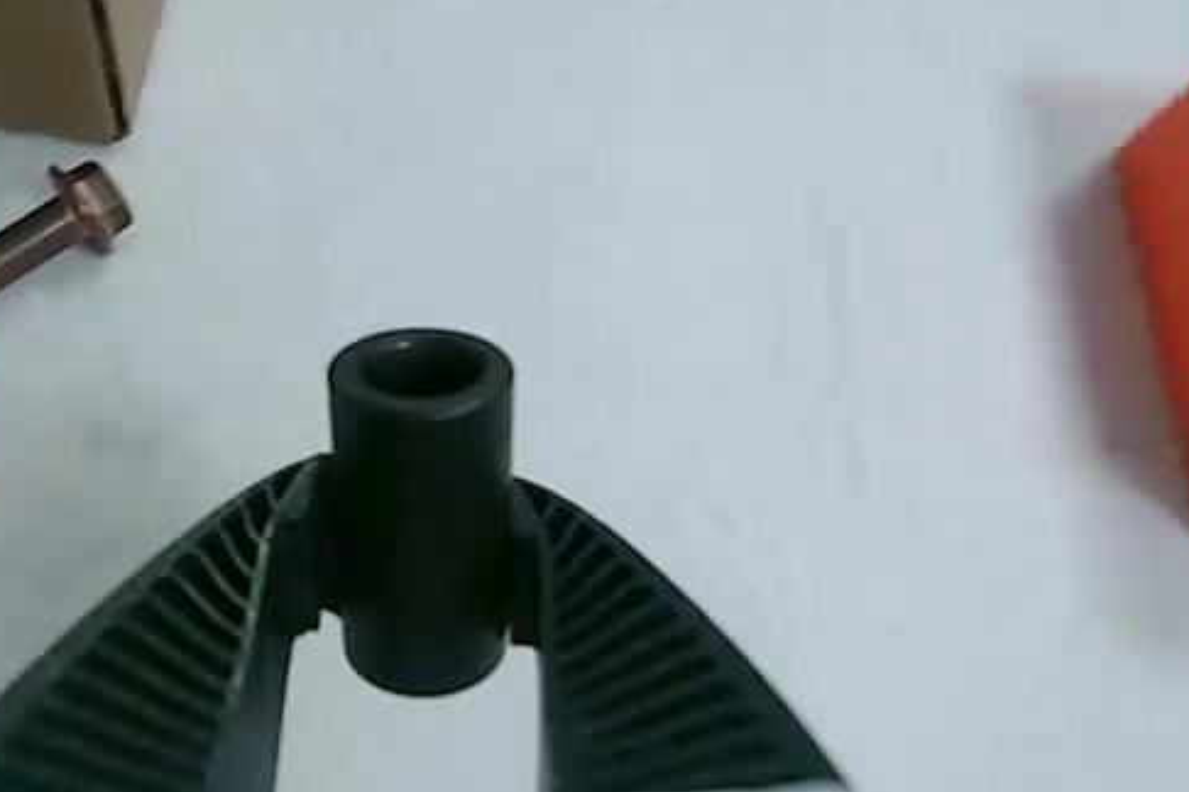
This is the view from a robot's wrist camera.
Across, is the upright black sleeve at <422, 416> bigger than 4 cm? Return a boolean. False
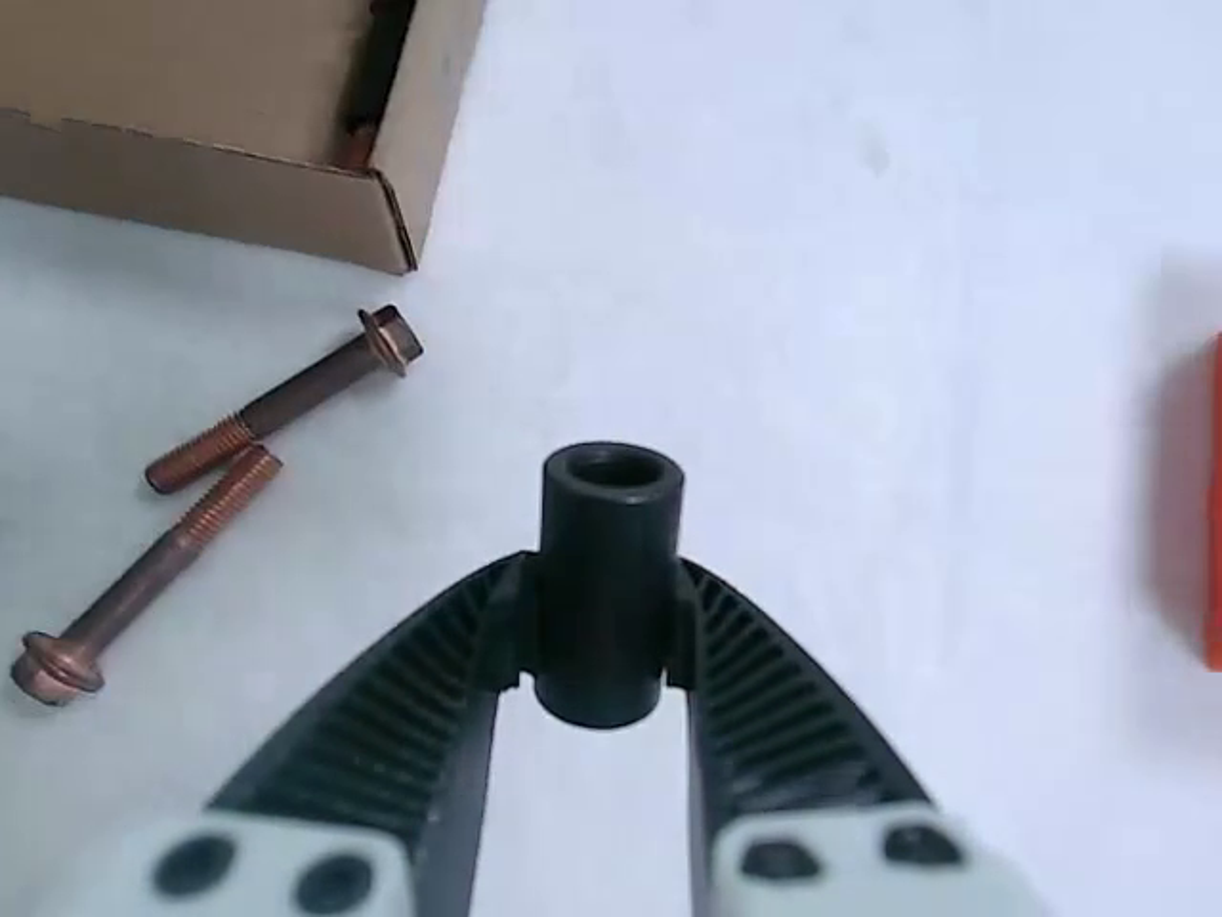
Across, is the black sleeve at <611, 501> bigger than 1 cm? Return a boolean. True
